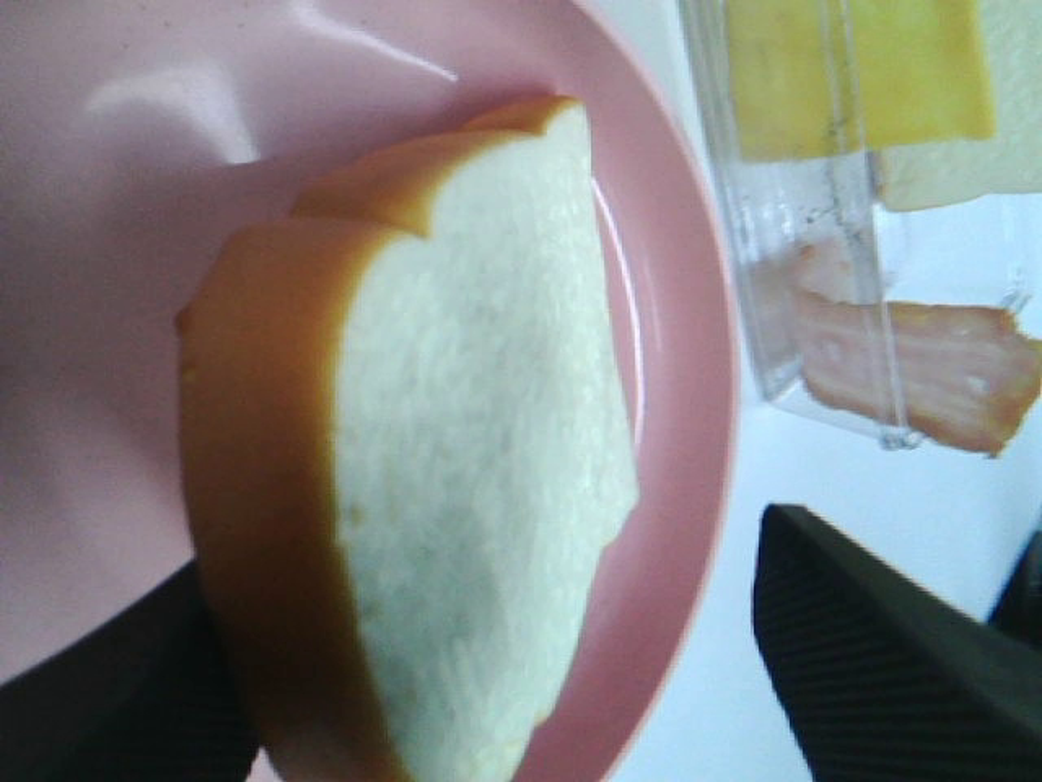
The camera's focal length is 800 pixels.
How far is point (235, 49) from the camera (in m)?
0.15
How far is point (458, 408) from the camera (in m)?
0.10
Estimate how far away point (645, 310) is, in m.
0.23
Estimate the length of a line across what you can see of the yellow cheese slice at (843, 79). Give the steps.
Actual span ≈ 7.5 cm
Edges: (731, 79), (989, 79)
Span in pixels = 989 − 731 = 258 px
